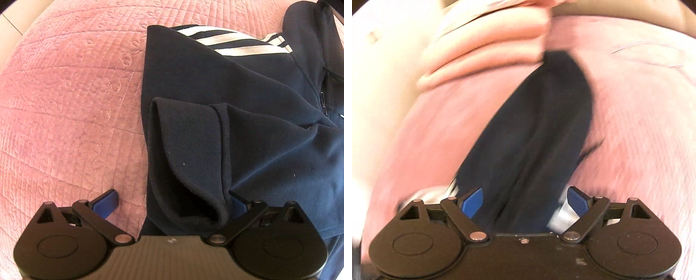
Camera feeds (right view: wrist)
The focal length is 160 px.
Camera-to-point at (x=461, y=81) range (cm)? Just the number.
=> 56.1
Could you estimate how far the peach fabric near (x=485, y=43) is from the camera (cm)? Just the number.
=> 46.8
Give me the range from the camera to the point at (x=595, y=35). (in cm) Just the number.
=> 48.3
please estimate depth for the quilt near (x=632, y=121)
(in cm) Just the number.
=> 27.1
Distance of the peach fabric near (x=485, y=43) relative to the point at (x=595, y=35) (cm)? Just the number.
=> 43.8
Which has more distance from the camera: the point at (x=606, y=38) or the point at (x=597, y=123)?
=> point at (x=606, y=38)
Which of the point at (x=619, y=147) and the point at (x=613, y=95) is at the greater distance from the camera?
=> point at (x=613, y=95)
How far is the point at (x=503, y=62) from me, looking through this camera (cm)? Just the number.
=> 49.6
